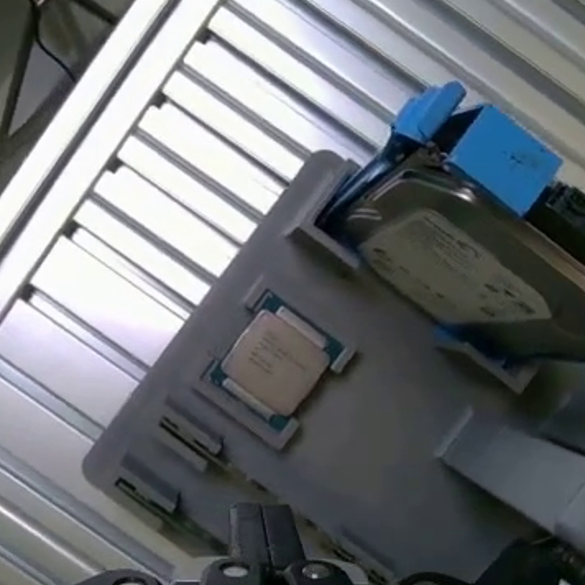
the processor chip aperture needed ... 4 cm
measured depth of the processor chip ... 31 cm
